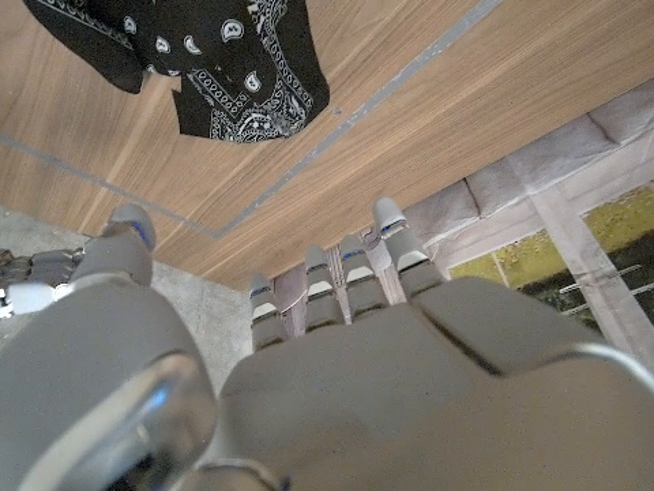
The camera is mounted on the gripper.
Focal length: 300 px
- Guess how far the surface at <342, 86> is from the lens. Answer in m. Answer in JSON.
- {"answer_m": 0.462}
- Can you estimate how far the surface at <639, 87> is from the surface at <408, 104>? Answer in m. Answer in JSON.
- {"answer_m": 0.322}
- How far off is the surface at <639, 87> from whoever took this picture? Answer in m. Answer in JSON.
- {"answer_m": 0.521}
